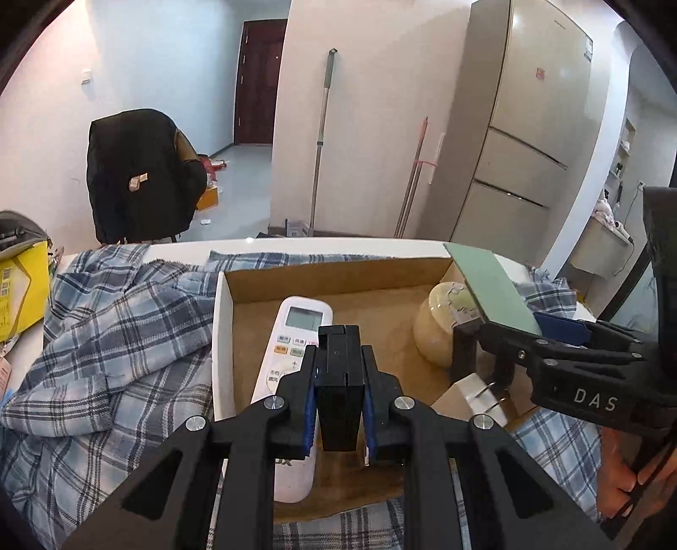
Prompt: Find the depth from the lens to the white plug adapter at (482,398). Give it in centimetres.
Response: Roughly 13.7 centimetres from the viewpoint.

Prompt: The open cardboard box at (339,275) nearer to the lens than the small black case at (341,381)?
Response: No

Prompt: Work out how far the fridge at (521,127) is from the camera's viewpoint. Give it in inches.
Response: About 28.4 inches.

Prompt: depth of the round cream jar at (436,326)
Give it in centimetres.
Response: It's about 19.1 centimetres away.

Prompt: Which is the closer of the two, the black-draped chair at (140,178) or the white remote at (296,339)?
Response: The closer one is the white remote.

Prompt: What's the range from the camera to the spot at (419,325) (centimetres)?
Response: The depth is 21.2 centimetres.

